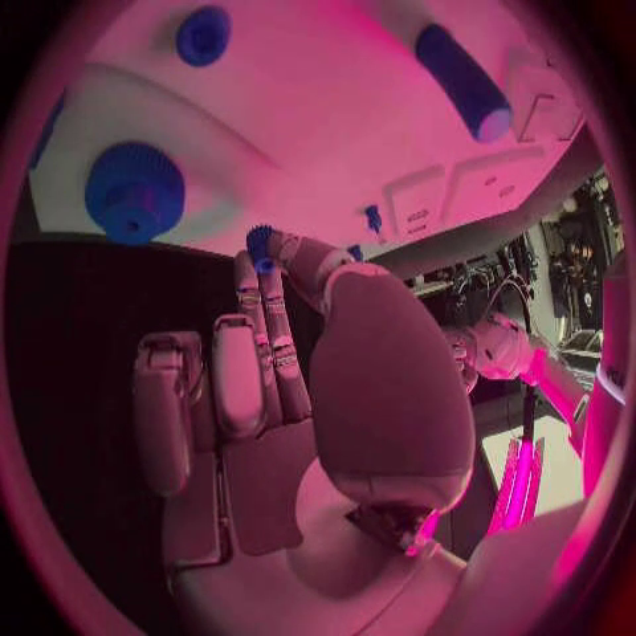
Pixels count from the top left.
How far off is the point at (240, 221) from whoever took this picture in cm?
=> 13.4cm, roughly.
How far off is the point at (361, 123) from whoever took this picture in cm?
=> 7.0cm, roughly.
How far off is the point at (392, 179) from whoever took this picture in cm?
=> 11.8cm, roughly.
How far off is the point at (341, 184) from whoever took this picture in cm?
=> 11.8cm, roughly.
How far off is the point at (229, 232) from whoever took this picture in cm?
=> 14.4cm, roughly.
